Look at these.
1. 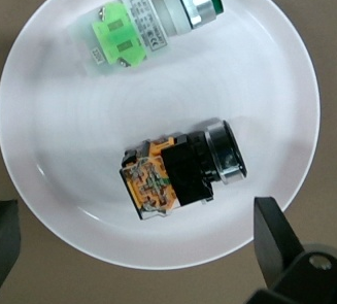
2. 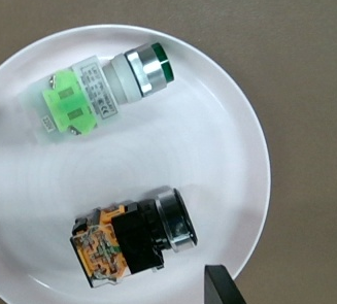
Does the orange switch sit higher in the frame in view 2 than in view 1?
No

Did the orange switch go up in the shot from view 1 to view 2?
No

